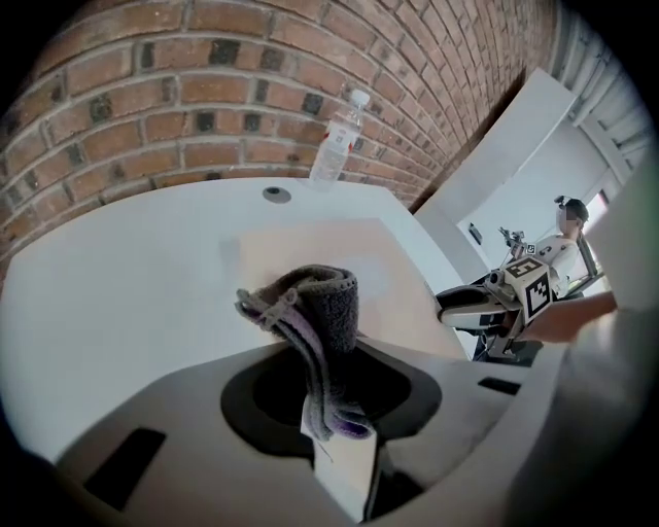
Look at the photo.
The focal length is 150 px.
What distance is the cloth at x=313, y=319 from the camera at? In metres, please. Reply in plain English.
Answer:
Close to 0.075 metres.
How far does the camera sit from the spot at pixel x=316, y=128? In metres, please. Reply in plain English.
Answer:
It's roughly 0.284 metres from the lens.
Distance from camera to the spot at pixel x=445, y=140 minus distance to the spot at pixel x=200, y=199: what is it? In metres, please. Reply in plain English.
Answer:
by 0.292 metres
Which is the more distant of the spot at pixel x=235, y=218 and the spot at pixel x=336, y=217? Reply in plain English.
Answer:
The spot at pixel x=336, y=217 is the farther one.
The spot at pixel x=394, y=225 or the spot at pixel x=251, y=145, farther from camera? Reply in plain English.
Answer:
Farther: the spot at pixel x=394, y=225
Using depth, how far is the spot at pixel x=336, y=217 from the cloth at x=313, y=319? In metres, please. Reply in plain English.
Answer:
I'd say 0.288 metres.
Calculate the distance from the spot at pixel x=445, y=140 to the spot at pixel x=251, y=145. In metres, please. Reply in plain English.
Answer:
Straight line: 0.829 metres.
